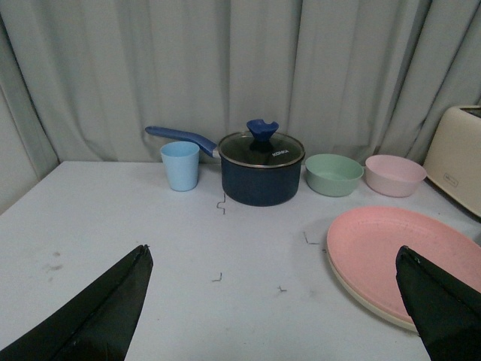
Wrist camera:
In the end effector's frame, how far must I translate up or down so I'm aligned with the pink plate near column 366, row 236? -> Shift 9.6 in down.
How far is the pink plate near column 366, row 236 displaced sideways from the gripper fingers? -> Close to 7.7 in right.
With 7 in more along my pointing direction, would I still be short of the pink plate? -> yes
